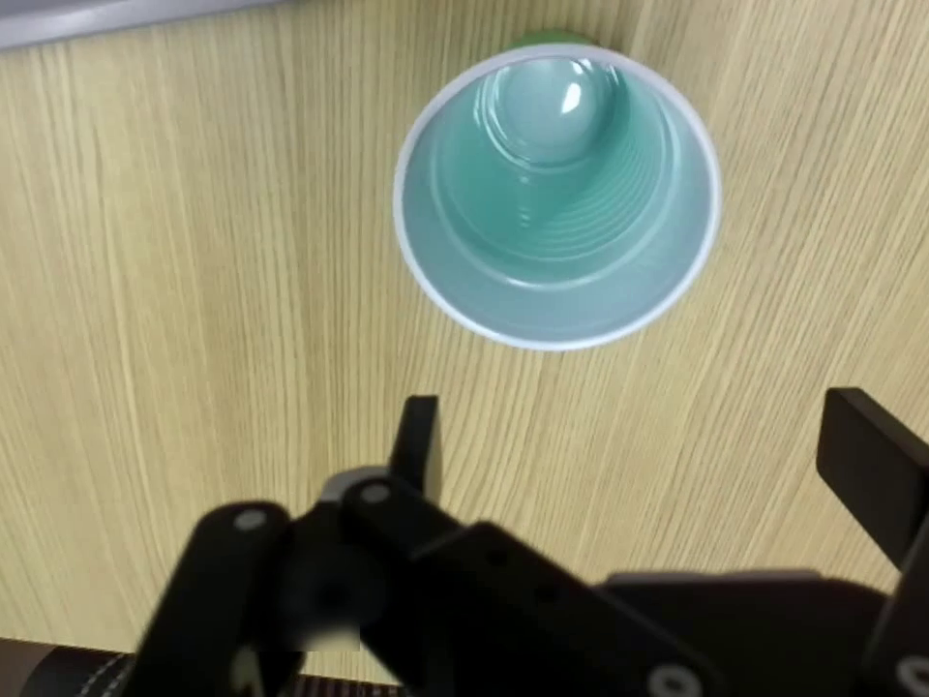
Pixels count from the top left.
How wide do my fingers need to spread to hold the green cup? Tell me briefly.
=> 9.0 centimeters or so.
